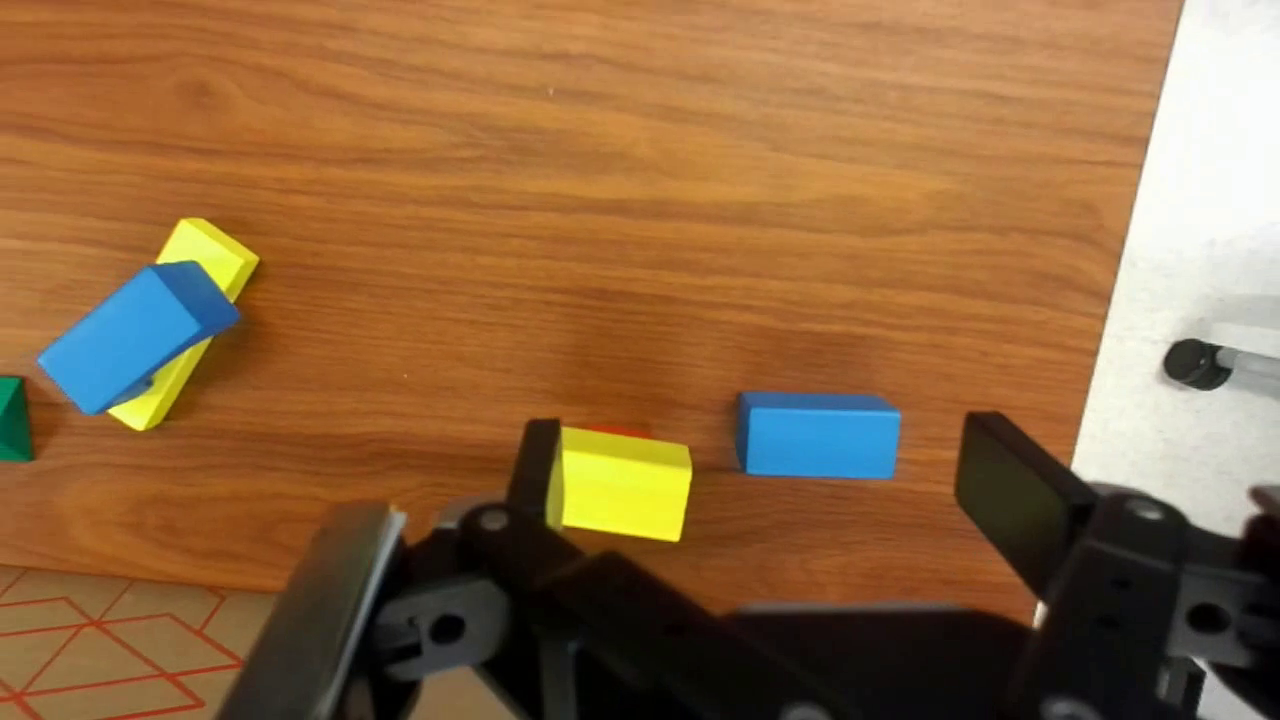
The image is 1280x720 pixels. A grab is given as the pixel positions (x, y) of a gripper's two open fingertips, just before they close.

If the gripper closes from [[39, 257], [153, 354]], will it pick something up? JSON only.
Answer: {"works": false, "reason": "finger_hits_object"}

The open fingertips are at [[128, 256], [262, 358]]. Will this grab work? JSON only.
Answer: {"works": true}

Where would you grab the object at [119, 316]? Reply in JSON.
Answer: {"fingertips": [[121, 278], [239, 365]]}

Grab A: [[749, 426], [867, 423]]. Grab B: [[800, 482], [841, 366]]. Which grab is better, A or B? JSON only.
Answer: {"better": "B", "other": "too_narrow"}

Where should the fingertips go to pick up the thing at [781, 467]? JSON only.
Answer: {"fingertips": [[802, 480], [814, 367]]}

